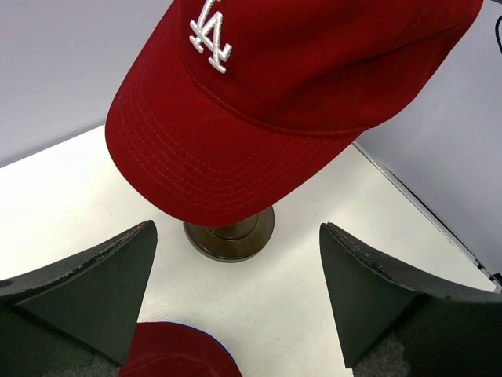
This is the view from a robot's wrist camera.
> distance left right from fingers to the white LA logo near column 209, row 35? Use a full sentence.
To be in line with the white LA logo near column 209, row 35, the fingertips should slide 16 millimetres left.
> Along the gripper's forward direction, how far do the fingertips have left to the white LA logo near column 209, row 35? Use a full sentence.
Looking down the gripper's axis, the fingertips are behind the white LA logo near column 209, row 35 by 73 millimetres.
